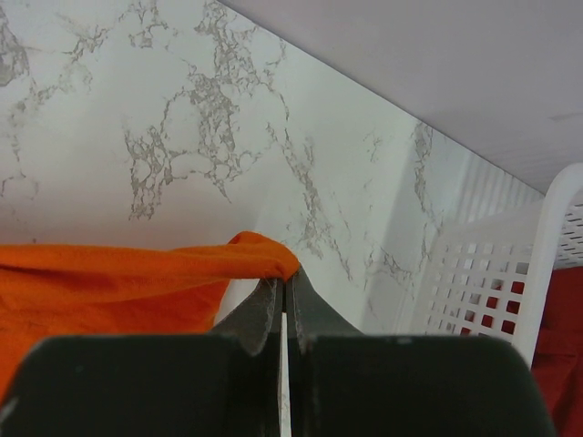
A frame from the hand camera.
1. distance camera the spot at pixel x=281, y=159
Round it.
23 centimetres.
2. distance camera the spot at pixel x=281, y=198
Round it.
23 centimetres.
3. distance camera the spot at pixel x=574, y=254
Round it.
28 centimetres.
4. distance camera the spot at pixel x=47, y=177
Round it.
18 centimetres.
